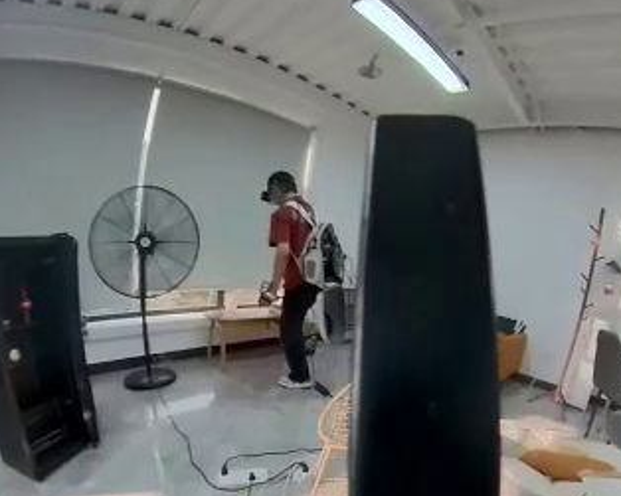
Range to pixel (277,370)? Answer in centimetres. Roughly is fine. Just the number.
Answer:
257
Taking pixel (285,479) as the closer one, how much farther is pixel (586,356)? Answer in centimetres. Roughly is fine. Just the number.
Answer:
62
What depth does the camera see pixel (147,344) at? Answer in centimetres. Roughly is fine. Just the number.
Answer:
227
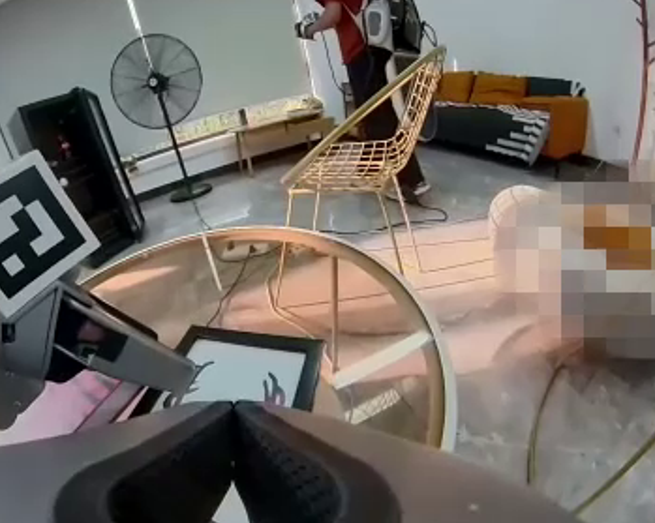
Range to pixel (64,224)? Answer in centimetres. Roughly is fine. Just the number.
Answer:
10
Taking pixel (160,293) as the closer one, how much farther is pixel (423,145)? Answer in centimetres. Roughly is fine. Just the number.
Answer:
169
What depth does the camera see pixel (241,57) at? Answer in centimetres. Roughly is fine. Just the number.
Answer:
257
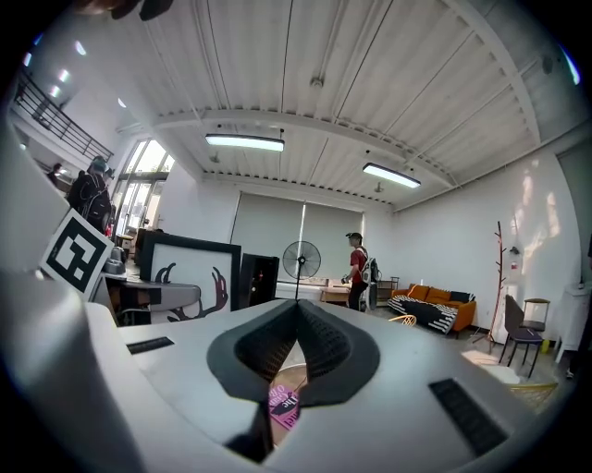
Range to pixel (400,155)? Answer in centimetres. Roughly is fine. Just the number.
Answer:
169
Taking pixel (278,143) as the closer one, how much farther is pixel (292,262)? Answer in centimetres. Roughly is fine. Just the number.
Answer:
116
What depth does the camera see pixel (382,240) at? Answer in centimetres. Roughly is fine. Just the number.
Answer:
366
